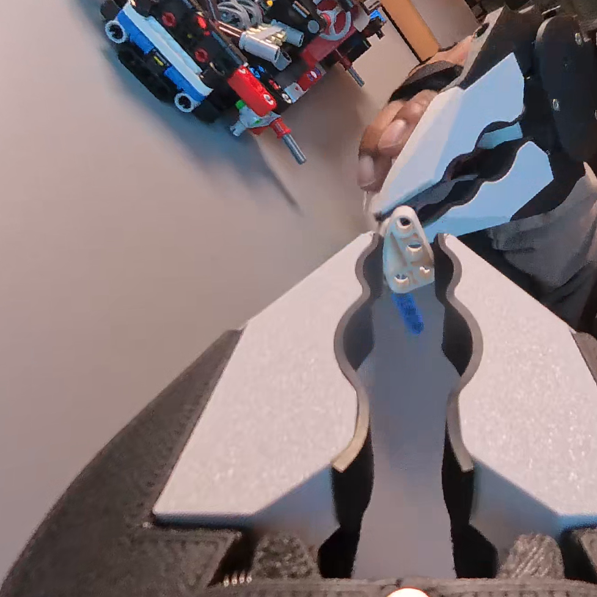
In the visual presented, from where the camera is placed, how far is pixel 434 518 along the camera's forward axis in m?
0.206

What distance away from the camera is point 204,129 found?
22.8 cm

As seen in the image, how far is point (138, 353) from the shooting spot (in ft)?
0.506

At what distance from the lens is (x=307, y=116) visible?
0.307 m

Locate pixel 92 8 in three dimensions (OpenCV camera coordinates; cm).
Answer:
(-7.5, -11.4, 21.4)

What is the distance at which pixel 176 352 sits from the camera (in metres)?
0.163

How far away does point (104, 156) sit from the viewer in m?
0.182

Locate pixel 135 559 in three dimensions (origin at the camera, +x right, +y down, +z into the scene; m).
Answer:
(-0.018, 0.031, 0.066)

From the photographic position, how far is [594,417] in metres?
0.069

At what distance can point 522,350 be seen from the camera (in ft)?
0.276

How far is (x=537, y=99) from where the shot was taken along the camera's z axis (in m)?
0.214

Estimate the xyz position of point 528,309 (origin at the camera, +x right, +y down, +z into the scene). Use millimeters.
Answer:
(48, 2, 94)
